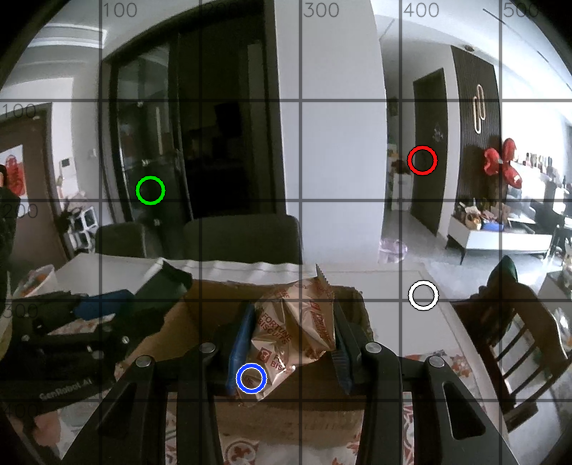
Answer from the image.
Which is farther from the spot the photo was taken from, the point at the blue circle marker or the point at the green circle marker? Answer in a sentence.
The point at the green circle marker, it's more distant.
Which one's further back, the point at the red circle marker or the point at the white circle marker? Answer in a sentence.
That would be the point at the red circle marker.
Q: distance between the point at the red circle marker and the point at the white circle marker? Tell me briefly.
About 298.4 centimetres apart.
